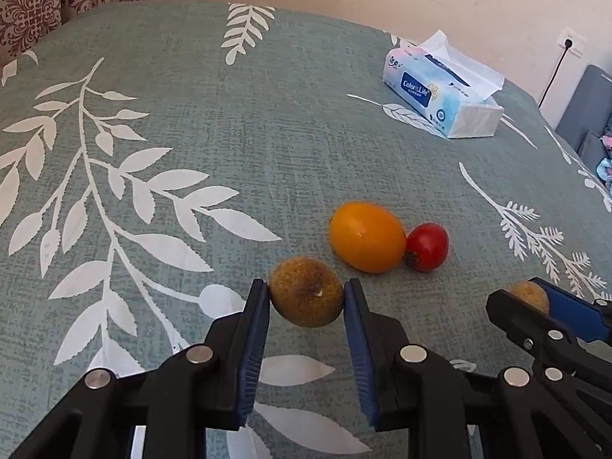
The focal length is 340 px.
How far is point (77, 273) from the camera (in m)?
0.145
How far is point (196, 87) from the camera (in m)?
0.288
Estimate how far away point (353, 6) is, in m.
0.985
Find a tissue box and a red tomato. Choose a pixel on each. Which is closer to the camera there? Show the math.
Tissue box: pixel (435, 88), depth ≈ 32.4 cm
Red tomato: pixel (428, 239), depth ≈ 19.0 cm
Compare the depths: 19.0 < 32.4
Answer: red tomato
